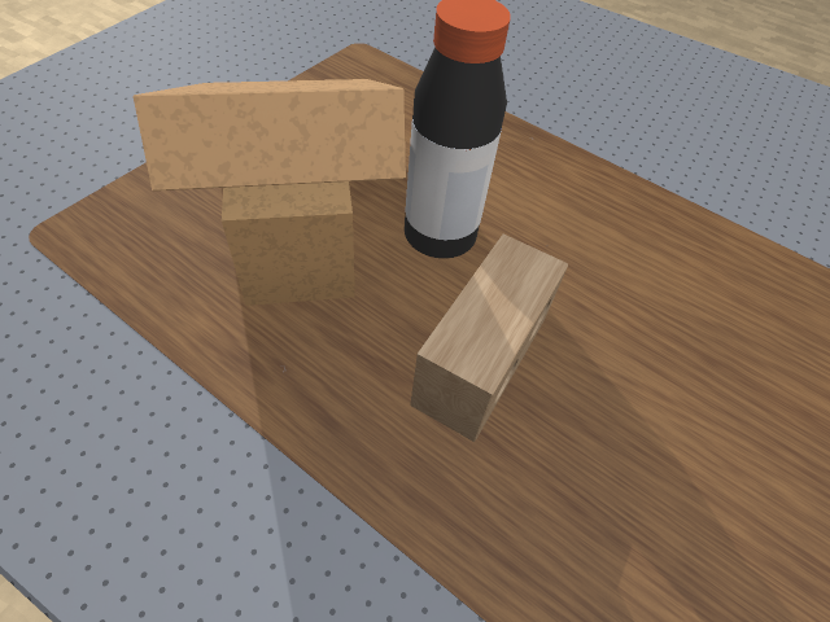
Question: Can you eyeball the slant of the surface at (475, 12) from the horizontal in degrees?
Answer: 0

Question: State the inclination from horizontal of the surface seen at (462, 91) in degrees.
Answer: 72

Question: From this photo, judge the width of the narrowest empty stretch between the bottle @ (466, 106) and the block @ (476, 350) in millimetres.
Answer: 29

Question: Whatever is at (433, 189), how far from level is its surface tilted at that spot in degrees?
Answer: 90

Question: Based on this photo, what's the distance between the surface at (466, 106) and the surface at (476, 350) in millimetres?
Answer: 104

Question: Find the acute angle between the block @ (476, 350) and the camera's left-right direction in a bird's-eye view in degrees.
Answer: 59

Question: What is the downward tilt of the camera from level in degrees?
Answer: 54

